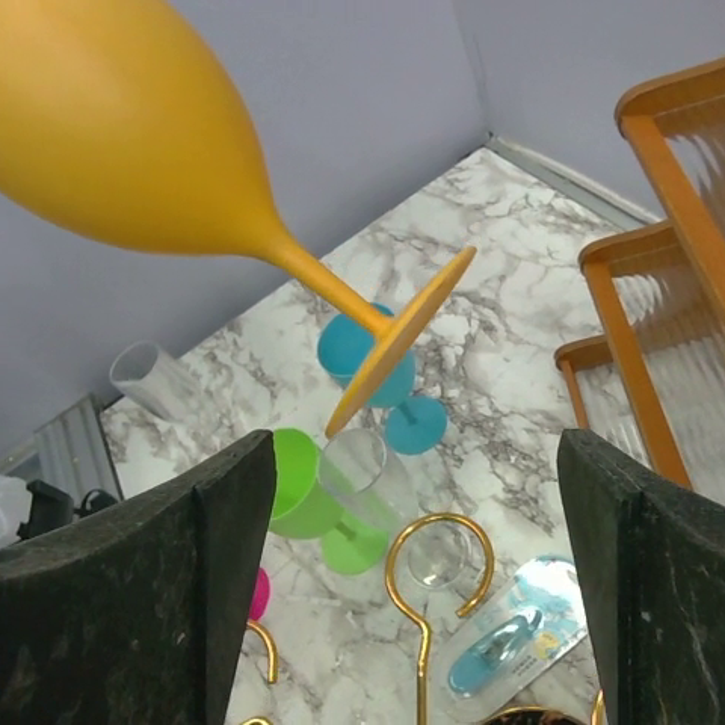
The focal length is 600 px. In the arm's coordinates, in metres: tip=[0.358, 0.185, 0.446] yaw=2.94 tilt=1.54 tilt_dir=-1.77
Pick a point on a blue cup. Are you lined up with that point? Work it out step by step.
Blue cup: at (346, 340)
Going straight down, the gripper lands at: (578, 699)
Error right in the image: about -0.166 m
Error up in the image: about 0.301 m
Image right, in the arm's axes = (cos(yaw), sin(yaw)) = (cos(2.94), sin(2.94)) = (-0.980, 0.200)
Image up, in the arm's axes = (-sin(yaw), cos(yaw)) = (-0.200, -0.980)
Move = error right * image right + error up * image up = -0.166 * (-0.980, 0.200) + 0.301 * (-0.200, -0.980) = (0.102, -0.328) m
New position = tip + move = (0.358, 0.185) + (0.102, -0.328) = (0.460, -0.143) m
Distance to move = sqrt(0.102^2 + (-0.328)^2) = 0.343 m
Lined up (within 0.02 m)? 0.343 >= 0.02, so no
